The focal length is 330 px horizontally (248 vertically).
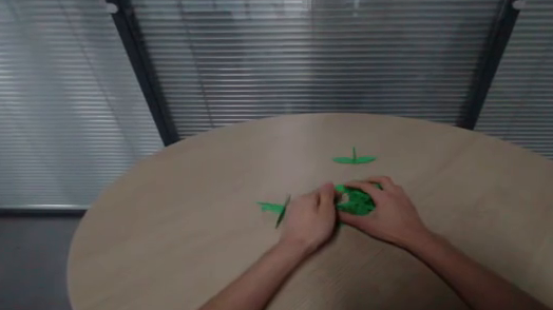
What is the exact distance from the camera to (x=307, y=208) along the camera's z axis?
411 mm

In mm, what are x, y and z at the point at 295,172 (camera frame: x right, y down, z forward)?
(39, 45, 612)

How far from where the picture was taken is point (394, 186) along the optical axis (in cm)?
47.4

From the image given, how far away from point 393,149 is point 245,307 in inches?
20.47

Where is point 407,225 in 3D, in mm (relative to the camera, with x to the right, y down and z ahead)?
(167, 120, 398)

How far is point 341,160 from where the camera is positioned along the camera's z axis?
652 millimetres

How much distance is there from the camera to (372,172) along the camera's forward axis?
0.609 m

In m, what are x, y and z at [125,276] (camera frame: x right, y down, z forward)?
(-0.179, 0.196, 0.408)

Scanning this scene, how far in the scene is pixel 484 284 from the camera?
1.008 ft

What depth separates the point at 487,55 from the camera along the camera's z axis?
1008 millimetres

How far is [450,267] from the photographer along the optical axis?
33.5 centimetres

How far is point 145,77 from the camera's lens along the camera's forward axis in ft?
3.786

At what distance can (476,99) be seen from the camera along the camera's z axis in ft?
3.569
